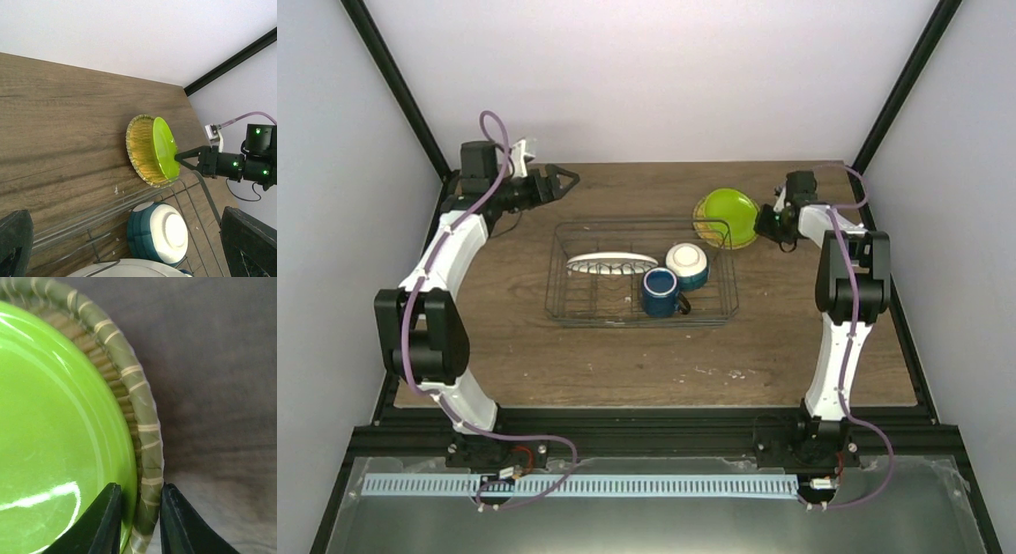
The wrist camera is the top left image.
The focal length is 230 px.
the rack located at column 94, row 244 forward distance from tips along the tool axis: 0.177 meters
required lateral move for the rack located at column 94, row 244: Left
